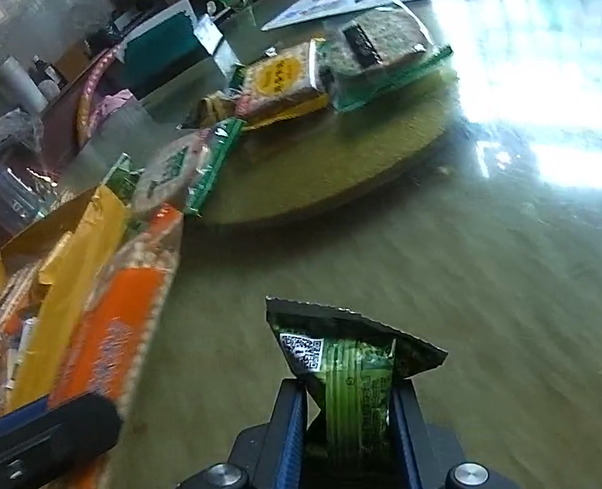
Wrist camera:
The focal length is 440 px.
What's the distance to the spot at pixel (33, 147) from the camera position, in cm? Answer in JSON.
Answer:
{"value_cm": 122.2}
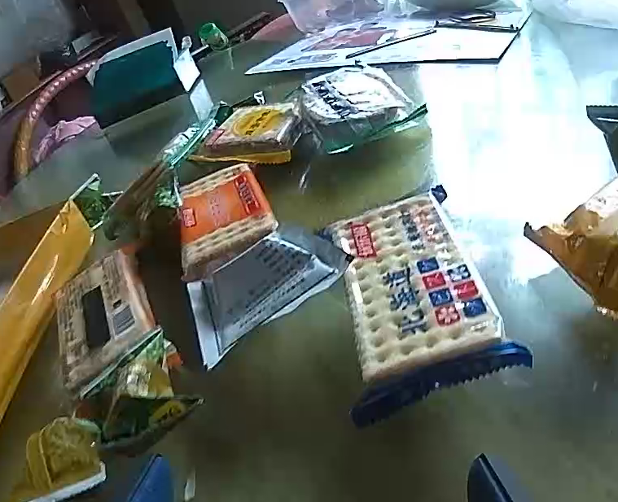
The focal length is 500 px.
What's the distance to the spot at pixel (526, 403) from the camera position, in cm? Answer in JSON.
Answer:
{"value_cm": 19.0}
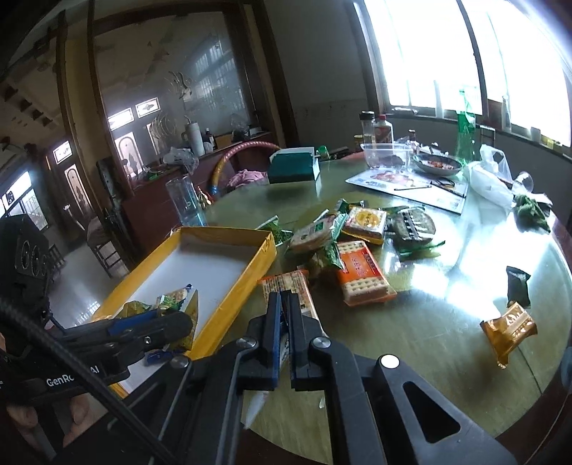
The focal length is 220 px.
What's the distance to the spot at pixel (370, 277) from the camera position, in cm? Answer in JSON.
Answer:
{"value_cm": 25.1}
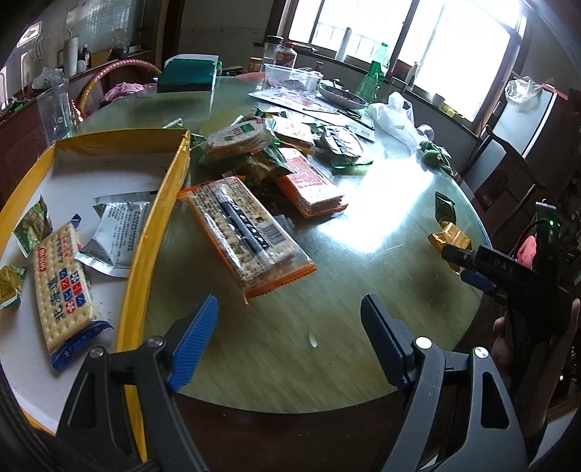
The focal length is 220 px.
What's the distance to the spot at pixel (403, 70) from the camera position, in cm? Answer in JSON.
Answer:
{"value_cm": 104.9}
